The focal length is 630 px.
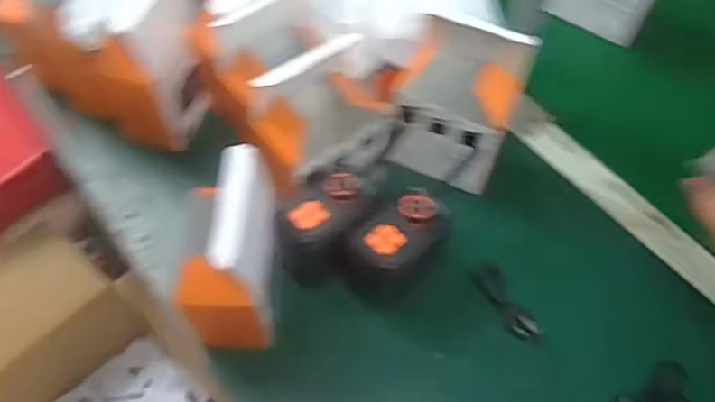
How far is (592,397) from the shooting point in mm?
554

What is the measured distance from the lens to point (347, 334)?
1.949 ft

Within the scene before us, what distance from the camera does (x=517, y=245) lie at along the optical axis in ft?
1.944

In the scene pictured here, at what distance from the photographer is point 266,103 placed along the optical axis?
525 millimetres

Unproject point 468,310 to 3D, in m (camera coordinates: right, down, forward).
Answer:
(0.101, 0.100, 0.582)

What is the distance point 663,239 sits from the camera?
1.936 feet

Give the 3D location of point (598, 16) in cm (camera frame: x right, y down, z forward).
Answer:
(27.7, -21.2, 72.1)

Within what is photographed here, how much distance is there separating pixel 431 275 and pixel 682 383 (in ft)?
0.738

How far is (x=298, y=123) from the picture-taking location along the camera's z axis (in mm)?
534

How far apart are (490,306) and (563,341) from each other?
0.227 feet

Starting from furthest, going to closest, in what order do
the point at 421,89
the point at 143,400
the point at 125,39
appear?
the point at 143,400
the point at 421,89
the point at 125,39

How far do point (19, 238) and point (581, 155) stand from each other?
0.928 m

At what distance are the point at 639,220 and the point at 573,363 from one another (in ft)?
0.500

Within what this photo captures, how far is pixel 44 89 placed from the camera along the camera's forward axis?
0.655 m

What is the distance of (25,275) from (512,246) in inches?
34.51

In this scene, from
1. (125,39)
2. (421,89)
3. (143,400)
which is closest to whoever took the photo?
(125,39)

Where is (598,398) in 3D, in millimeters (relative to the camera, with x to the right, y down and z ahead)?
(208, 171, 552)

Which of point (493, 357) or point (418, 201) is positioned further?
point (493, 357)

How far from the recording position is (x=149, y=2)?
0.518 metres

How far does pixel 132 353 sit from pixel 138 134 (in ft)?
2.316

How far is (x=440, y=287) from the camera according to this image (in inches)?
22.99

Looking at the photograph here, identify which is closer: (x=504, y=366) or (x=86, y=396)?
(x=504, y=366)

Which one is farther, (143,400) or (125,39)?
(143,400)
